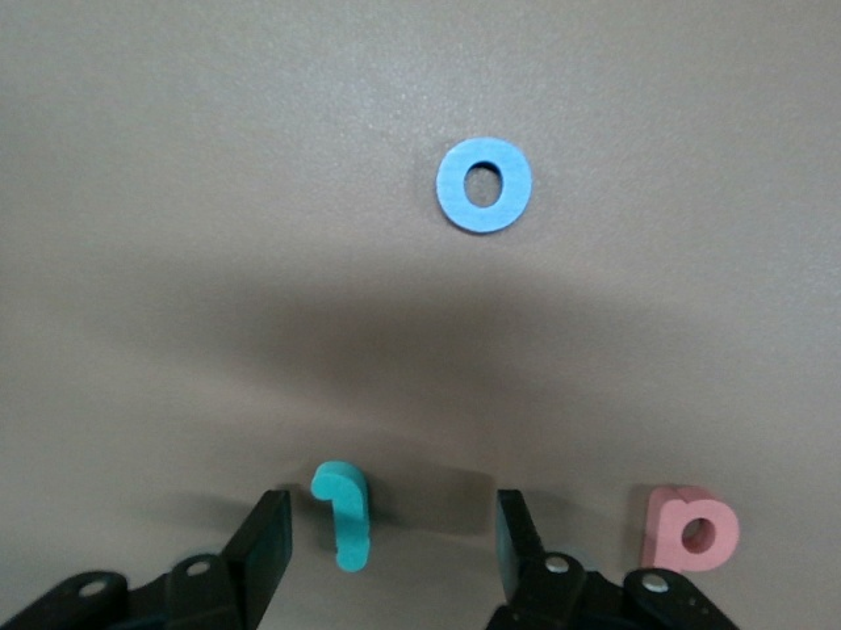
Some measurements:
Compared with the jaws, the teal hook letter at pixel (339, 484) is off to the left.
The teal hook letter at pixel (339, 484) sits 6 inches from the camera.
